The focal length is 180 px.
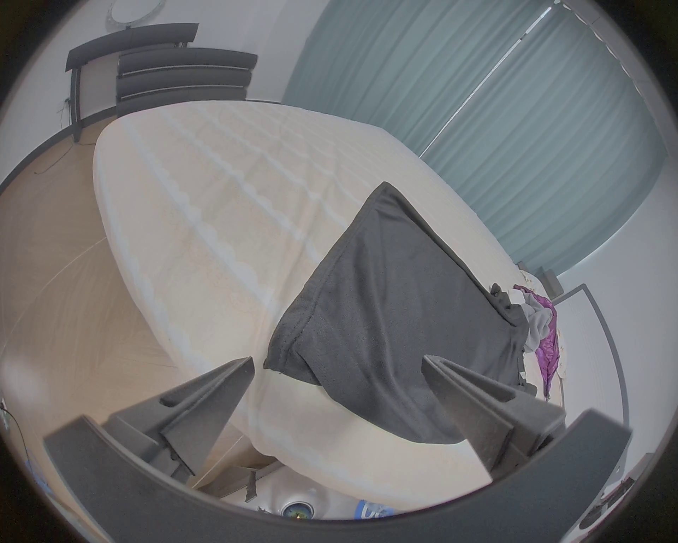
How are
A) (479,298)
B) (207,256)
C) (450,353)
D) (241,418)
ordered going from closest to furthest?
(241,418) < (207,256) < (450,353) < (479,298)

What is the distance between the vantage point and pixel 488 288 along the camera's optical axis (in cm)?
42.0

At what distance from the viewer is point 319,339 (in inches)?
5.82

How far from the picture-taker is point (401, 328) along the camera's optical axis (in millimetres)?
196

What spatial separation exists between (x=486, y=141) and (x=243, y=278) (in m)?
1.762

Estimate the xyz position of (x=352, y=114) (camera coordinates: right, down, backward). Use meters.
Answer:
(0.138, -1.448, -1.382)

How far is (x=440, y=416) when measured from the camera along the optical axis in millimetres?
154

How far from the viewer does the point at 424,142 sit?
1231 mm

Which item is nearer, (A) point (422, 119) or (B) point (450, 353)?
(B) point (450, 353)

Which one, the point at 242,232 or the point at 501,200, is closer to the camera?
the point at 242,232

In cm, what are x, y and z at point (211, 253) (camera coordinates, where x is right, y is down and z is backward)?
(-11.2, -1.6, -14.3)

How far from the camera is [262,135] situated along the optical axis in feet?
0.941

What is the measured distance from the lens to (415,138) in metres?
1.249

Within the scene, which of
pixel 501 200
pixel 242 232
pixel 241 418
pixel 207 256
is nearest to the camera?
pixel 241 418

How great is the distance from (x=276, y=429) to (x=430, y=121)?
71.80 inches

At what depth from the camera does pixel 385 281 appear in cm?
22.1

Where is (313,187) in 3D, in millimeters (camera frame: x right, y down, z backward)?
(-37, -126, -261)

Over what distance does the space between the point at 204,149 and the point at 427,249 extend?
405mm

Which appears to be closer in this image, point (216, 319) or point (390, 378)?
point (216, 319)

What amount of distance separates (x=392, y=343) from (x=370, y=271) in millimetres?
86

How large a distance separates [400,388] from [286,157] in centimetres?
36.2

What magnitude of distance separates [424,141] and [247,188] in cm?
163.2

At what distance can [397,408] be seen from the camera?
0.464 ft
